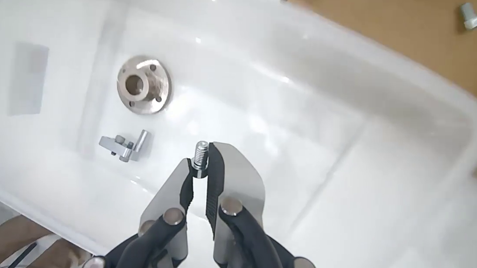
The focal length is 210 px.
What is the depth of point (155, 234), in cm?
7.7
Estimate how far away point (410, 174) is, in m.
0.194
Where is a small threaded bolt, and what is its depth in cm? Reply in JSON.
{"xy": [201, 150], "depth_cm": 11.7}
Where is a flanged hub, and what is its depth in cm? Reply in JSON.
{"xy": [144, 85], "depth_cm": 20.0}
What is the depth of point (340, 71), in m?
0.183
